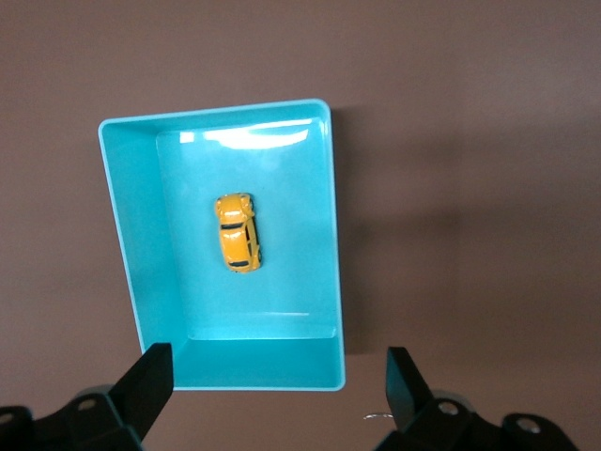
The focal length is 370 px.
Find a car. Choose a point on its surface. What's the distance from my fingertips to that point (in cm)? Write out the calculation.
Where the fingertips would meet: pixel (280, 367), depth ≈ 16.4 cm
Car: pixel (240, 251), depth ≈ 45.9 cm
Ahead = object depth - fingertip depth = 45.9 - 16.4 = 29.5 cm
Right of the fingertips ≈ -6.9 cm
Down from the fingertips ≈ -3.5 cm
Total distance = sqrt(ahead^2 + right^2 + down^2) = sqrt(29.5^2 + (-6.9)^2 + (-3.5)^2) = 30.5 cm
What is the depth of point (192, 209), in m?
0.492
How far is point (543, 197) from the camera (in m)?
0.443
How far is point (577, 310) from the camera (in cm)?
47.1
